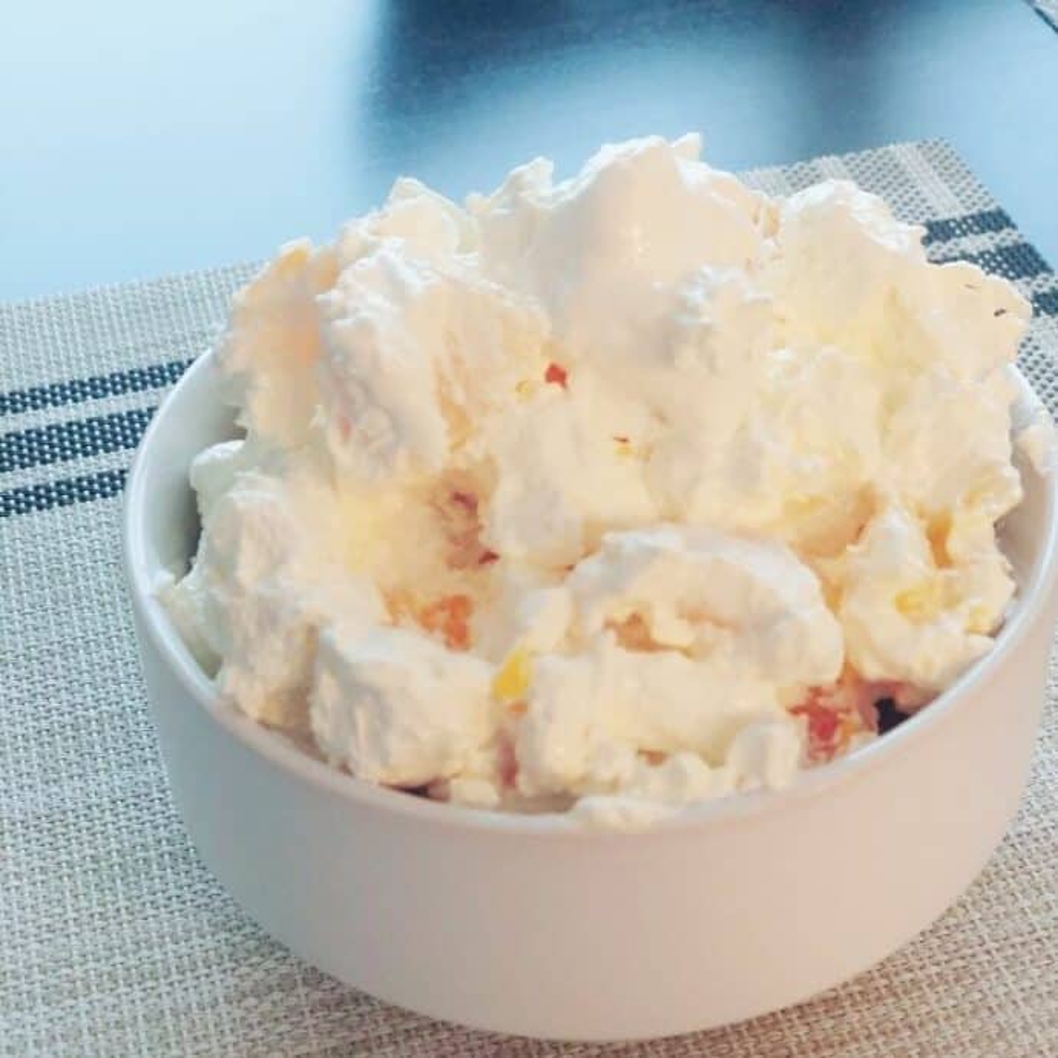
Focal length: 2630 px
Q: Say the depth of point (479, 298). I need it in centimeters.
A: 39.9 centimeters
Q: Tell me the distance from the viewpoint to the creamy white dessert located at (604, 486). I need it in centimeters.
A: 39.4 centimeters
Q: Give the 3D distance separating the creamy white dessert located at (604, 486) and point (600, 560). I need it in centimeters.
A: 1.3 centimeters
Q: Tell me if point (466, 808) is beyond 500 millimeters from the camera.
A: nope
